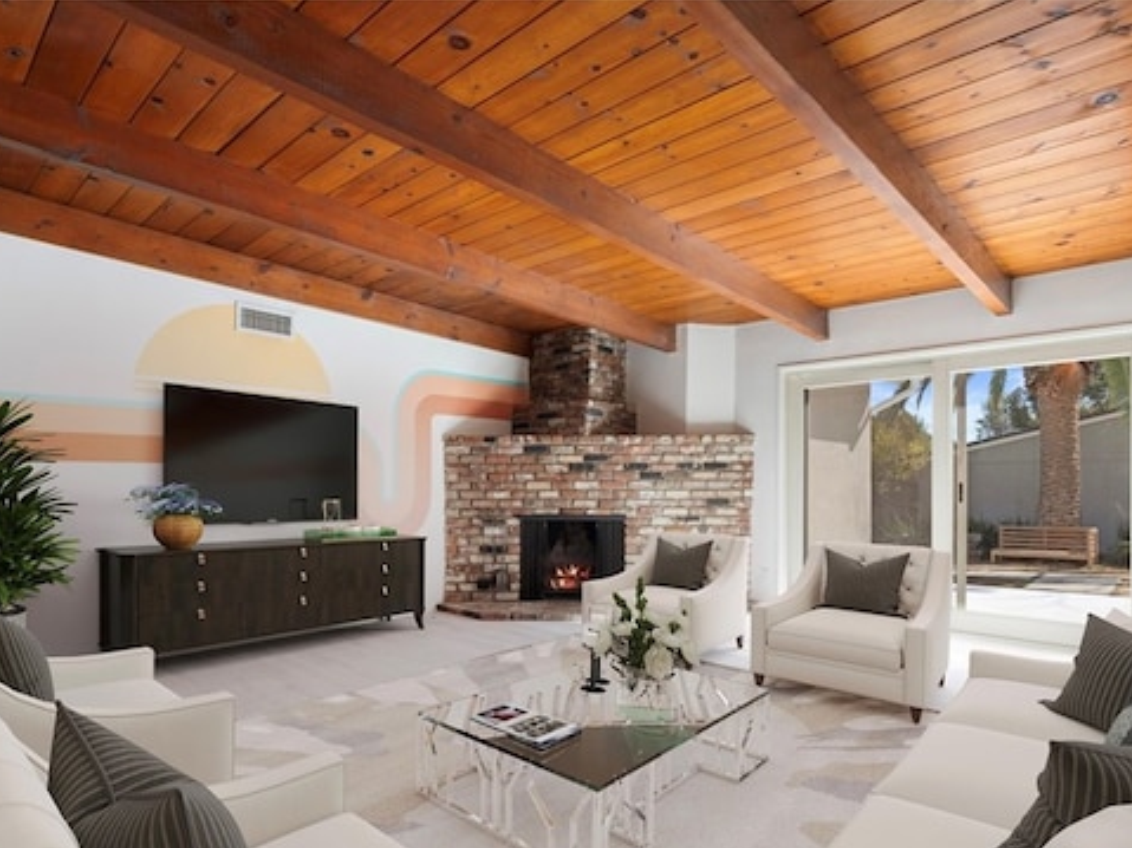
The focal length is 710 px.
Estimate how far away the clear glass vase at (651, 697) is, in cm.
261.9
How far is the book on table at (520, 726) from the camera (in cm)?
236.5
